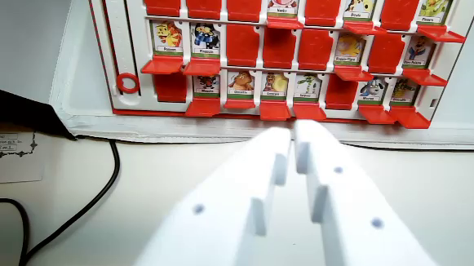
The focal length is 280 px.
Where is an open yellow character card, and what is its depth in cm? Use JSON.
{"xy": [360, 1], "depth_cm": 23.5}
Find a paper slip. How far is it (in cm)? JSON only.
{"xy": [18, 156], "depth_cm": 26.4}
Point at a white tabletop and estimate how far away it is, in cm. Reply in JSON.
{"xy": [457, 193], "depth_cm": 29.2}
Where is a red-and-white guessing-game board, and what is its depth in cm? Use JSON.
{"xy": [118, 37], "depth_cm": 23.3}
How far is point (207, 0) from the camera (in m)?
0.221
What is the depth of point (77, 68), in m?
0.283
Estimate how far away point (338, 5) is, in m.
0.227
